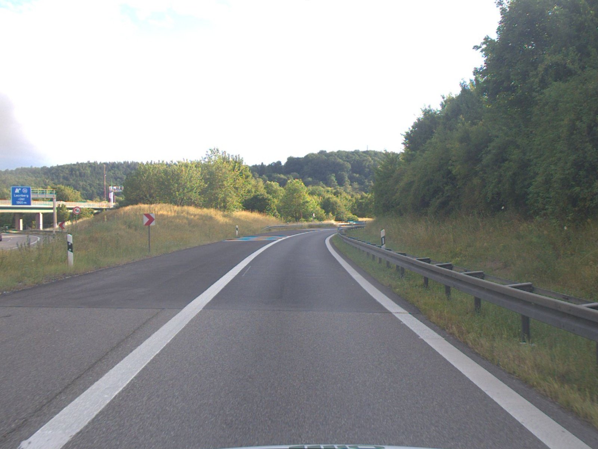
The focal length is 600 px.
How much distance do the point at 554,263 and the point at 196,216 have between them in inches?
1786

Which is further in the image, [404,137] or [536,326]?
[404,137]

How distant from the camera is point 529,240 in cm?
1709

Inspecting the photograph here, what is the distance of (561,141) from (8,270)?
50.1 ft

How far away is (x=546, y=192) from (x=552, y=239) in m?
2.27

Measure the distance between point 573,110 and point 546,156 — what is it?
1.55 m

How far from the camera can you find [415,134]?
54.6m

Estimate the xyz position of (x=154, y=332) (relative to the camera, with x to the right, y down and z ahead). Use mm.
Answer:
(-1980, 1402, 8287)

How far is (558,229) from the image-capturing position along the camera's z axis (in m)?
16.7

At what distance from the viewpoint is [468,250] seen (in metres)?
21.0

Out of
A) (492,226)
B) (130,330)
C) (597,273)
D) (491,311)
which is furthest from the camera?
(492,226)

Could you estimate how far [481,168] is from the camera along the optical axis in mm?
21107

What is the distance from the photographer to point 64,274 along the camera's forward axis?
16087mm

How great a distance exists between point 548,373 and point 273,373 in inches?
108

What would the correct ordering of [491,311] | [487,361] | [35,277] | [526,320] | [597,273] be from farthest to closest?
1. [35,277]
2. [597,273]
3. [491,311]
4. [526,320]
5. [487,361]

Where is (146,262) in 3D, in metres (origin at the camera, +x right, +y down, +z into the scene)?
(-5.40, 1.30, 21.46)

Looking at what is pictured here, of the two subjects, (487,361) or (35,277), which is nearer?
(487,361)

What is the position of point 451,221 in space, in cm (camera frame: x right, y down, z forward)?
(769, -16, 3036)

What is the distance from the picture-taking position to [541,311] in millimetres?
7024

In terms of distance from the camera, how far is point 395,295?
507 inches

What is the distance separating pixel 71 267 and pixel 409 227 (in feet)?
72.3

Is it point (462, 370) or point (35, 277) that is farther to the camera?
point (35, 277)

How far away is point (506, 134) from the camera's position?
843 inches
